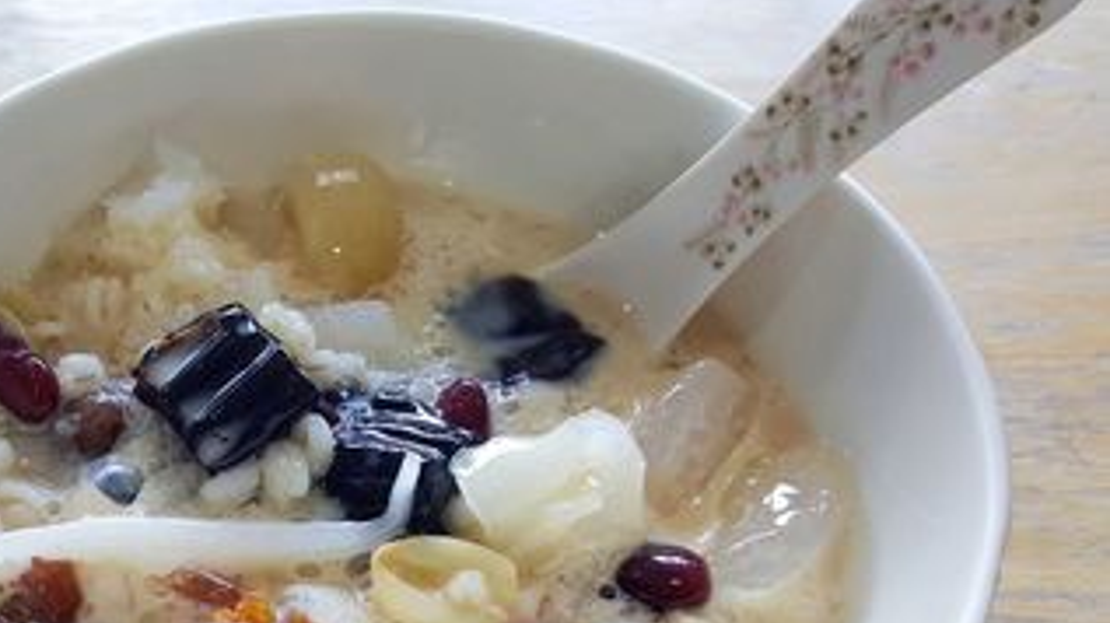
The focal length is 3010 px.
[request] What does the white jelly piece at (555,491) measure across?
[reply] 0.5 inches
[request] I'd like the distance from the camera to the white jelly piece at (555,491).
(A) 13.1 inches
(B) 7.4 inches
[reply] (A) 13.1 inches
[request] The white jelly piece at (555,491) — real length?
[reply] 0.8 inches
